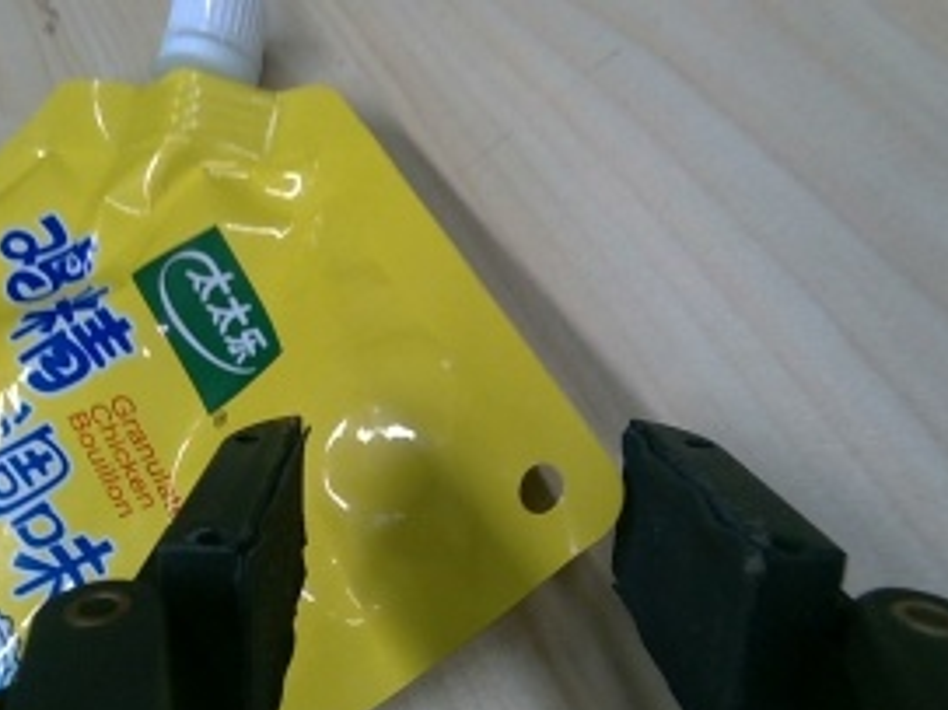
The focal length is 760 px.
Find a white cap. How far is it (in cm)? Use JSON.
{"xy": [211, 40], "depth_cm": 15.3}
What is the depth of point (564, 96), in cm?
14.9
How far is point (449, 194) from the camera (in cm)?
15.2
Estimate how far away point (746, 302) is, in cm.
12.8
